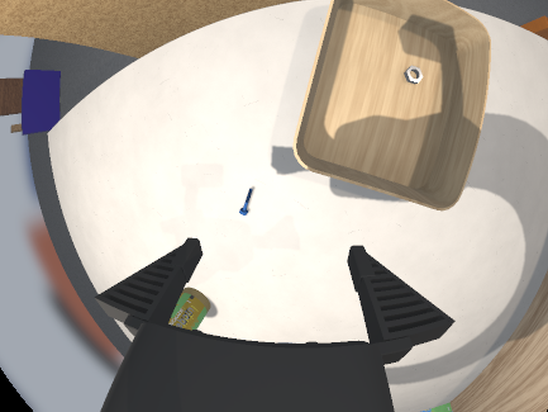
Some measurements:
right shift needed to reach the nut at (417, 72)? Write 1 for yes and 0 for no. 1
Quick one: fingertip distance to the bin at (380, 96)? About 17.0 cm
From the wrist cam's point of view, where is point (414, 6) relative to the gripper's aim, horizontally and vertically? 12.4 cm to the right / 18.5 cm up
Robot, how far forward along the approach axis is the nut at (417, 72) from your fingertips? About 10.4 cm
